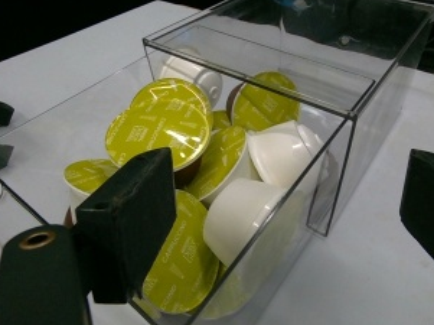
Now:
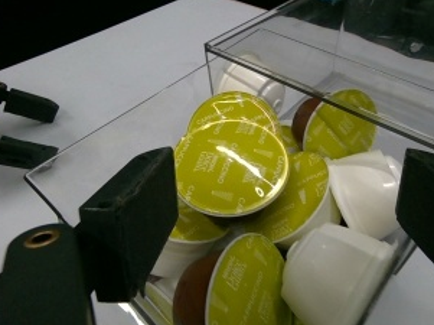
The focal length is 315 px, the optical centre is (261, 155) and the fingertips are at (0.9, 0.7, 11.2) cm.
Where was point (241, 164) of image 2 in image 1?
[168, 133]
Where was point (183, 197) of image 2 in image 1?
[116, 162]
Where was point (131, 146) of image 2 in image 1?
[82, 135]
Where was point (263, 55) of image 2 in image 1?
[201, 49]
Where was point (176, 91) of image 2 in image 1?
[119, 81]
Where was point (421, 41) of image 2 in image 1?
[350, 34]
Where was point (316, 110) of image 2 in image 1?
[240, 90]
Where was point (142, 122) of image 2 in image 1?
[89, 112]
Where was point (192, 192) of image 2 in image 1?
[124, 158]
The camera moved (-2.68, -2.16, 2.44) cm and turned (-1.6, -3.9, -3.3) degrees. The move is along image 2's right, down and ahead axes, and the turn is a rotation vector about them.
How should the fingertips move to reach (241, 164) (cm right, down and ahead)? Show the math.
Match in image 1: (168, 133)
Lens distortion: small
Corrected for the turn = (168, 133) rotated by (1.6, 3.9, 3.3) degrees = (192, 120)
Shift in x = 192 - 241 = -49 px
Pixels from centre = 192 - 261 = -69 px
Depth = (focal length · move right - pixels from centre · move ahead) / shift = (315 · (-2.68) - (-69) · 2.44) / (-49) = (-844.2 - (-168.36)) / (-49) = -675.84 / (-49) = 13.8 cm
Right of the camera = (x - centre x) · depth / focal length = (241 - 261) · 13.8 / 315 = -0.9 cm
Down from the camera = (y - centre y) · depth / focal length = (164 - 155) · 13.8 / 315 = 0.4 cm
Offset = (right, down, depth) - fingertips = (-0.9, 0.4, 13.8) - (0.9, 0.7, 11.2) = (-1.8, -0.3, 2.6) cm
Between the fingers? no
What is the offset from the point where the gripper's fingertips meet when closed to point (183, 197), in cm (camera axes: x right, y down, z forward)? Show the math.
Match in image 1: (116, 162)
Lens distortion: small
Corrected for the turn = (116, 162) rotated by (1.6, 3.9, 3.3) degrees = (141, 146)
Shift in y = 146 - 197 = -51 px
Pixels from centre = 146 - 155 = -9 px
Depth = (focal length · move down - pixels from centre · move ahead) / shift = (315 · (-2.16) - (-9) · 2.44) / (-51) = (-680.4 - (-21.96)) / (-51) = -658.44 / (-51) = 12.9 cm
Right of the camera = (x - centre x) · depth / focal length = (183 - 261) · 12.9 / 315 = -3.2 cm
Down from the camera = (y - centre y) · depth / focal length = (197 - 155) · 12.9 / 315 = 1.7 cm
Offset = (right, down, depth) - fingertips = (-3.2, 1.7, 12.9) - (0.9, 0.7, 11.2) = (-4.1, 1.0, 1.7) cm
Between the fingers? maybe
